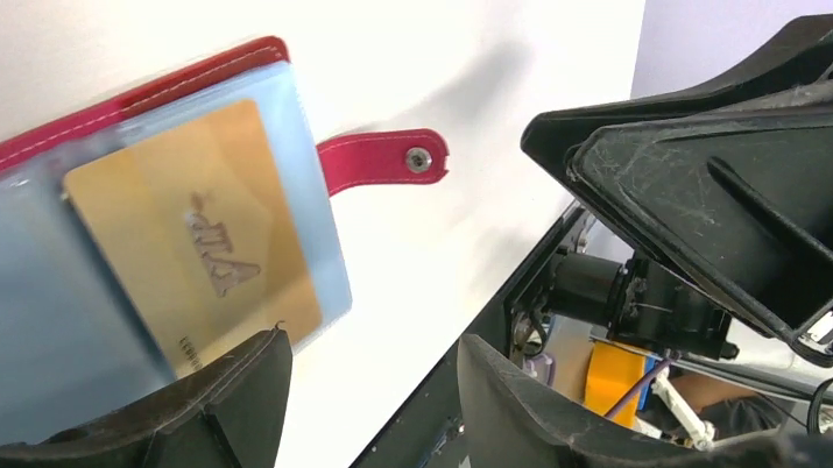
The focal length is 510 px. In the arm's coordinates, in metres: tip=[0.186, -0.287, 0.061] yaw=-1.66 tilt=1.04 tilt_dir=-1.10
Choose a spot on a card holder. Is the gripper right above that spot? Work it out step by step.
Card holder: pixel (26, 346)
Where the gripper would land: (271, 304)
Gap right in the picture ≈ -0.070 m
Gap up in the picture ≈ 0.014 m, ignoring height (the point only appears below the landing spot because of the viewpoint)
Picture right, in the arm's axes = (cos(yaw), sin(yaw)) = (cos(-1.66), sin(-1.66)) = (-0.089, -0.996)
Picture up, in the arm's axes = (-sin(yaw), cos(yaw)) = (0.996, -0.089)
Move = gap right · picture right + gap up · picture up = -0.070 · (-0.089, -0.996) + 0.014 · (0.996, -0.089) = (0.020, 0.068) m
Goal = tip + move = (0.186, -0.287) + (0.020, 0.068) = (0.206, -0.219) m
Length of the move = √(0.020² + 0.068²) = 0.071 m
Lined up (within 0.02 m)? 0.071 ≥ 0.02, so no
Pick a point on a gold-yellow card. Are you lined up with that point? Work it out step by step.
Gold-yellow card: pixel (179, 203)
Where the gripper would land: (271, 304)
Gap right in the picture ≈ -0.027 m
Gap up in the picture ≈ 0.041 m
Picture right, in the arm's axes = (cos(yaw), sin(yaw)) = (cos(-1.66), sin(-1.66)) = (-0.089, -0.996)
Picture up, in the arm's axes = (-sin(yaw), cos(yaw)) = (0.996, -0.089)
Move = gap right · picture right + gap up · picture up = -0.027 · (-0.089, -0.996) + 0.041 · (0.996, -0.089) = (0.043, 0.023) m
Goal = tip + move = (0.186, -0.287) + (0.043, 0.023) = (0.229, -0.264) m
Length of the move = √(0.043² + 0.023²) = 0.049 m
Lined up (within 0.02 m)? 0.049 ≥ 0.02, so no
